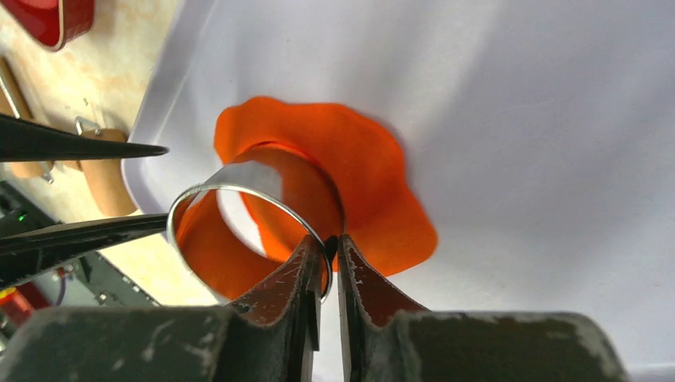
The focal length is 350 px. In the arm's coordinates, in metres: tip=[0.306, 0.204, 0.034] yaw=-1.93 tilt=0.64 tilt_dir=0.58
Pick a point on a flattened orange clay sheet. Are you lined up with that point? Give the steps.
Flattened orange clay sheet: at (374, 159)
Spot straight below the gripper: (342, 227)
Gap right in the image: about 0.013 m
Gap up in the image: about 0.036 m
Image right, in the arm's axes = (cos(yaw), sin(yaw)) = (cos(-1.93), sin(-1.93)) = (-0.352, -0.936)
Image up, in the arm's axes = (-sin(yaw), cos(yaw)) = (0.936, -0.352)
Move = gap right * image right + gap up * image up = 0.013 * (-0.352, -0.936) + 0.036 * (0.936, -0.352) = (0.029, -0.025) m
Goal = tip + move = (0.306, 0.204) + (0.029, -0.025) = (0.335, 0.179) m
Distance to move = sqrt(0.029^2 + (-0.025)^2) = 0.038 m
Lined up (within 0.02 m)? 0.038 >= 0.02, so no
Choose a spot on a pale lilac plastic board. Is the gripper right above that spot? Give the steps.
Pale lilac plastic board: at (517, 118)
Spot straight below the gripper: (342, 227)
Gap right in the image: about 0.060 m
Gap up in the image: about 0.060 m
Image right, in the arm's axes = (cos(yaw), sin(yaw)) = (cos(-1.93), sin(-1.93)) = (-0.352, -0.936)
Image up, in the arm's axes = (-sin(yaw), cos(yaw)) = (0.936, -0.352)
Move = gap right * image right + gap up * image up = 0.060 * (-0.352, -0.936) + 0.060 * (0.936, -0.352) = (0.035, -0.077) m
Goal = tip + move = (0.306, 0.204) + (0.035, -0.077) = (0.341, 0.127) m
Distance to move = sqrt(0.035^2 + (-0.077)^2) = 0.085 m
Lined up (within 0.02 m)? 0.085 >= 0.02, so no
